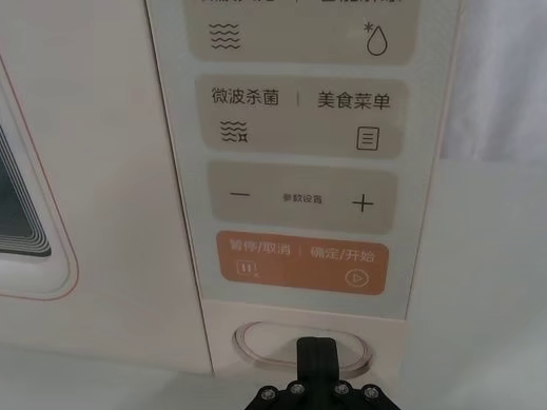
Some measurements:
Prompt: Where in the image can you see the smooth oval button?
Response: <275, 342>

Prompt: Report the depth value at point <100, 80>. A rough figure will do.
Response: 12 cm

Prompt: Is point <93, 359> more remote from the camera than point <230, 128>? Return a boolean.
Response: True

